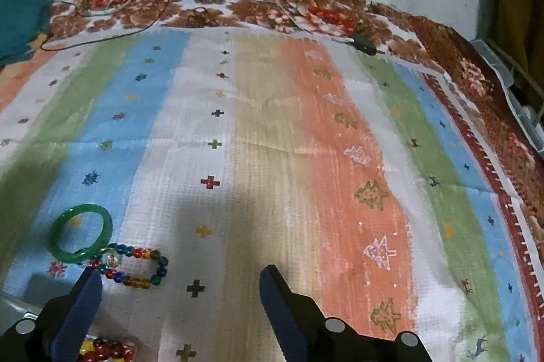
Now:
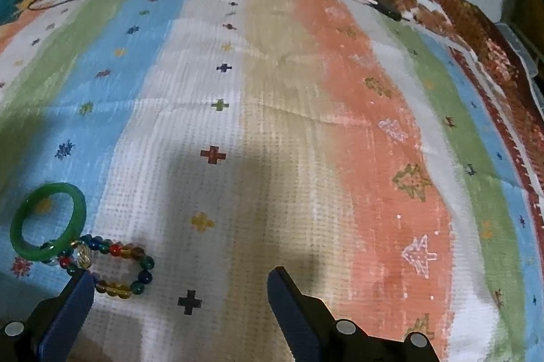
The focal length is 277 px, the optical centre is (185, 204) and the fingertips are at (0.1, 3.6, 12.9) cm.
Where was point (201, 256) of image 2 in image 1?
[204, 255]
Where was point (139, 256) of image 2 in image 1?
[156, 257]
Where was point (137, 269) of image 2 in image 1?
[155, 266]
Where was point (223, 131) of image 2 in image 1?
[217, 165]
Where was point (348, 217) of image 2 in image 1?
[315, 225]
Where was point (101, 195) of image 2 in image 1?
[124, 213]
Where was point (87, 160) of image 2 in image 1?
[111, 186]
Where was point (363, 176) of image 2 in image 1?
[329, 193]
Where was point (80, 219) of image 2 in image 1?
[108, 232]
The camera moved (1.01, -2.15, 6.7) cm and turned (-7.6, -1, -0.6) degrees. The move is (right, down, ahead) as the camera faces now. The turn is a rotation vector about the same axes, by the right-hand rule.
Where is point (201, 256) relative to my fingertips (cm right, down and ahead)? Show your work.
In image 1: (204, 255)
Lens distortion: small
Without the rotation = (204, 255) rotated by (7.6, 1, 0.6) degrees = (208, 218)
Disparity in y = 218 - 256 = -38 px
Pixels from centre = 218 - 204 = 14 px
Depth = (focal length × move down - pixels from centre × move ahead) / disparity = (277 × (-2.15) - 14 × 6.7) / (-38) = (-595.55 - 93.8) / (-38) = -689.35 / (-38) = 18.1 cm
Right of the camera = (x - centre x) × depth / focal length = (201 - 185) × 18.1 / 277 = 1.0 cm
Down from the camera = (y - centre y) × depth / focal length = (256 - 204) × 18.1 / 277 = 3.4 cm
From the fingertips = (right, down, depth) - fingertips = (1.0, 3.4, 18.1) - (0.1, 3.6, 12.9) = (0.9, -0.2, 5.2) cm
Between the fingers? no
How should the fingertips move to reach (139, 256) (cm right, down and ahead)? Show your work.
In image 1: (156, 257)
Lens distortion: small
Without the rotation = (156, 257) rotated by (7.6, 1, 0.6) degrees = (161, 219)
Disparity in y = 219 - 256 = -37 px
Pixels from centre = 219 - 204 = 15 px
Depth = (focal length × move down - pixels from centre × move ahead) / disparity = (277 × (-2.15) - 15 × 6.7) / (-37) = (-595.55 - 100.5) / (-37) = -696.05 / (-37) = 18.8 cm
Right of the camera = (x - centre x) × depth / focal length = (139 - 185) × 18.8 / 277 = -3.1 cm
Down from the camera = (y - centre y) × depth / focal length = (256 - 204) × 18.8 / 277 = 3.5 cm
From the fingertips = (right, down, depth) - fingertips = (-3.1, 3.5, 18.8) - (0.1, 3.6, 12.9) = (-3.2, -0.1, 5.9) cm
Between the fingers? no
